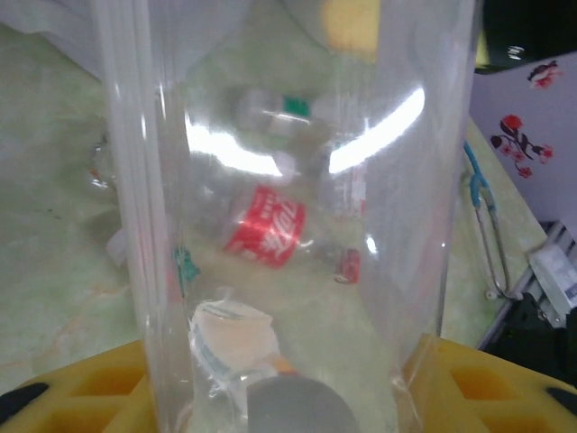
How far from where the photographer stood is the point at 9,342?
220mm

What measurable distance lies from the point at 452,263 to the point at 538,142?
1.076 ft

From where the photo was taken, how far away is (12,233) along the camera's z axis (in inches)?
9.43

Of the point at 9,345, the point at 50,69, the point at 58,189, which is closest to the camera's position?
the point at 9,345

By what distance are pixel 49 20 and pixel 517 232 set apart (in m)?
0.63

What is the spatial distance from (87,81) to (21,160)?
0.291 ft

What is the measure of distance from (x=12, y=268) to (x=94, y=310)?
59 millimetres

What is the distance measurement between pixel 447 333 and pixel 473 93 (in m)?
0.46

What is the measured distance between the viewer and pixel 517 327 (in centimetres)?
45.0

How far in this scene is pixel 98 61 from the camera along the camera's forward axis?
0.929ft

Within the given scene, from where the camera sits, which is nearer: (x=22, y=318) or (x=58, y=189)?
(x=22, y=318)

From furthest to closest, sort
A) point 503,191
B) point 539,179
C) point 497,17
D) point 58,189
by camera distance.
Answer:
point 539,179, point 503,191, point 58,189, point 497,17

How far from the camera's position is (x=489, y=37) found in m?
0.13

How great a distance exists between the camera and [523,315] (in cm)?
47.1

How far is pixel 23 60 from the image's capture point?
280 mm

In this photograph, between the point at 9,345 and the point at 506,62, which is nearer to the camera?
the point at 506,62

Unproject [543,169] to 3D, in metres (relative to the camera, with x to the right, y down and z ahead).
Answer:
(0.445, -0.082, 0.613)

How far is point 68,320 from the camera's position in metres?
0.24

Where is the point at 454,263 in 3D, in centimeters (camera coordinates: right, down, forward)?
(21.2, 6.1, 44.9)

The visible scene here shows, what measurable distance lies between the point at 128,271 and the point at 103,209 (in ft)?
0.17

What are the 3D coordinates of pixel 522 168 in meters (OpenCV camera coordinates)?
(0.423, -0.087, 0.635)

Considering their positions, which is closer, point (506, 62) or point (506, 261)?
point (506, 62)

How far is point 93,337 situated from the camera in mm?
242
